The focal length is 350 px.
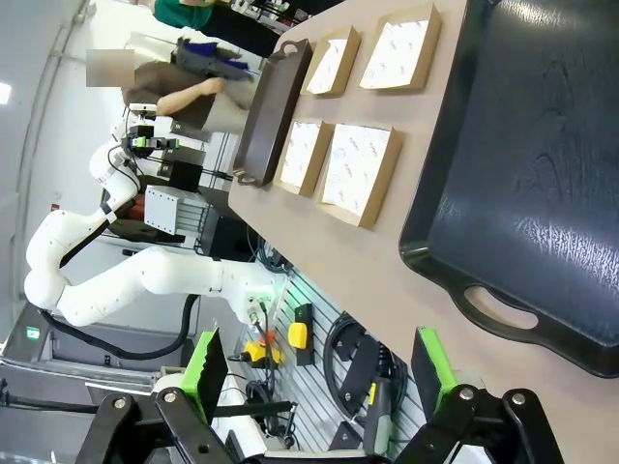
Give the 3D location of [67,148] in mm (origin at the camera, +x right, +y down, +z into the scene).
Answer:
(-2663, -1019, 3106)

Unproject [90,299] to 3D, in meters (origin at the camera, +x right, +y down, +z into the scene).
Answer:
(-0.568, 0.149, 0.777)

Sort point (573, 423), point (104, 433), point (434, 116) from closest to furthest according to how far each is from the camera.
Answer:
point (104, 433)
point (573, 423)
point (434, 116)

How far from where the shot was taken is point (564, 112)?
0.839 ft

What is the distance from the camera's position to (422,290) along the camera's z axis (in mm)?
394

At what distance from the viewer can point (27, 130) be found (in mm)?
2562

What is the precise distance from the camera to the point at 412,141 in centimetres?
44.3

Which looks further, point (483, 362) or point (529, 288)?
point (483, 362)

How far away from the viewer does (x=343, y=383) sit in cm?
67.5

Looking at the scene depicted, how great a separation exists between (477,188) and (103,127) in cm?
401.5

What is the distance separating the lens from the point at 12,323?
2.851 m

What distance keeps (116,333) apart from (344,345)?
169.03 inches

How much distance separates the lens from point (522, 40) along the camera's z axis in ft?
0.971

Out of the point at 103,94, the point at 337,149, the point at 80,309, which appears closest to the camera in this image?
the point at 337,149

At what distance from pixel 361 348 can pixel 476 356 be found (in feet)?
1.159

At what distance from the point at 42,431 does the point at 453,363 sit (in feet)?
12.123

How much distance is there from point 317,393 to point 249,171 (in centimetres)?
62.0

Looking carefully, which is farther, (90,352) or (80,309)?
(90,352)

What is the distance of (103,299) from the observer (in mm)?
788

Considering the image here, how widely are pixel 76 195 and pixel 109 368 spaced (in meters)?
2.180

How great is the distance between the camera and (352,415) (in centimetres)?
63.9

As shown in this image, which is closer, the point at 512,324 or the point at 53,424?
the point at 512,324

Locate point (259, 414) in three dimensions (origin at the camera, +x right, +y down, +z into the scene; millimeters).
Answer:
(-103, 353, 653)
